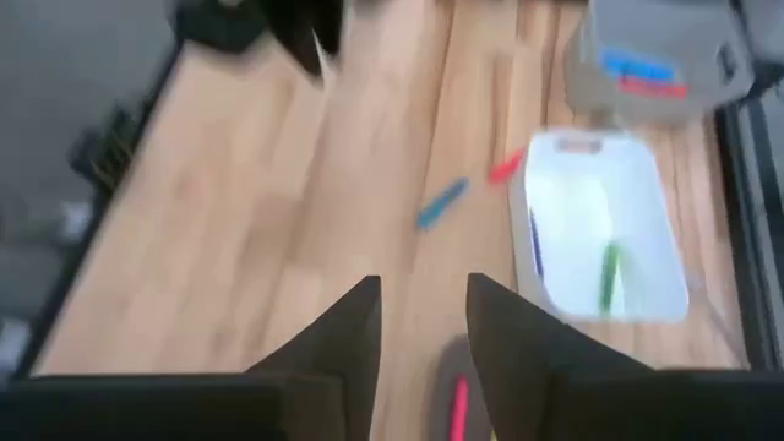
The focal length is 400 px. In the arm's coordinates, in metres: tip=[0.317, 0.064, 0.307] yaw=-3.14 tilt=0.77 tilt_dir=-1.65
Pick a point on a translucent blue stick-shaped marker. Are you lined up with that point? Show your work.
Translucent blue stick-shaped marker: at (434, 210)
Spot straight below the gripper: (375, 365)
Offset right in the image ≈ 0.066 m
Offset up in the image ≈ 0.173 m
Image right, in the arm's axes = (cos(yaw), sin(yaw)) = (cos(-3.14), sin(-3.14)) = (-1.000, -0.002)
Image up, in the arm's axes = (-sin(yaw), cos(yaw)) = (0.002, -1.000)
Move = offset right × image right + offset up × image up = 0.066 × (-1.000, -0.002) + 0.173 × (0.002, -1.000) = (-0.066, -0.173) m
New position = tip + move = (0.317, 0.064) + (-0.066, -0.173) = (0.251, -0.109) m
Length of the move = √((-0.066)² + (-0.173)²) = 0.185 m
Lined up (within 0.02 m)? 0.185 ≥ 0.02, so no
